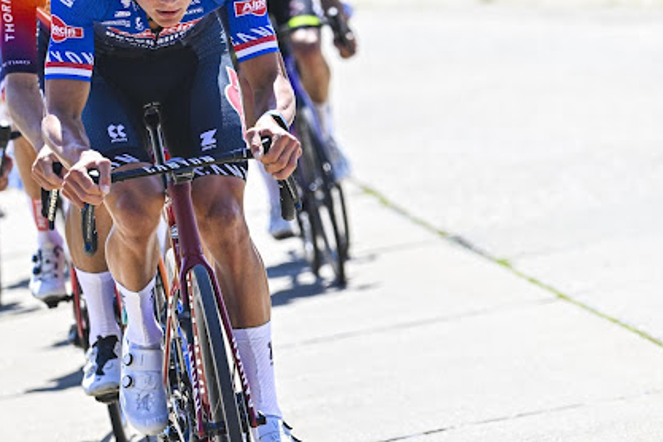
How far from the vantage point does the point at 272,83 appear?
11117 millimetres

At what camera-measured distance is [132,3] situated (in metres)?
11.3

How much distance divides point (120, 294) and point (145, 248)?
325mm

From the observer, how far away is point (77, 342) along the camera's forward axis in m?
15.7

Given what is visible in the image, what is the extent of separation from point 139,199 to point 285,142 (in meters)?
1.05

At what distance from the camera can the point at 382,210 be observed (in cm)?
2308

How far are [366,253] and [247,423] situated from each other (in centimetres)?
1012

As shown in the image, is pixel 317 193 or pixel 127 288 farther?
pixel 317 193

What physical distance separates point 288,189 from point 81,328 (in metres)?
4.03

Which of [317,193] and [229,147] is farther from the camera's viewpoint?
[317,193]

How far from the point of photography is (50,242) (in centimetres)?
1632

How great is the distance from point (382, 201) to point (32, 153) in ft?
26.8

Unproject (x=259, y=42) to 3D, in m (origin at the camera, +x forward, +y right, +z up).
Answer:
(11.26, -0.22, 0.54)

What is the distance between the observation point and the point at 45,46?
1380 cm

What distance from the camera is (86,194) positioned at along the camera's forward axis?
10275 mm

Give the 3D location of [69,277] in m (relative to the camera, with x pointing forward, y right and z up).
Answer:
(17.00, -1.19, -0.26)

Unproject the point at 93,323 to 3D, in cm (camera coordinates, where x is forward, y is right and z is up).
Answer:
(1327, -85, -36)

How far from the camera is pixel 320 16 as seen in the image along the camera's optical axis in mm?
20035

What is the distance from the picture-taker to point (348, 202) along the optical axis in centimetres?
2407

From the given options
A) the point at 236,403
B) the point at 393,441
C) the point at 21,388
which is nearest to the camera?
the point at 236,403

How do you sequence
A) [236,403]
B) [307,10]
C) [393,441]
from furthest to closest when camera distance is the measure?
1. [307,10]
2. [393,441]
3. [236,403]

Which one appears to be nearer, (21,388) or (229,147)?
(229,147)

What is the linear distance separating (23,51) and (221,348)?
343 centimetres
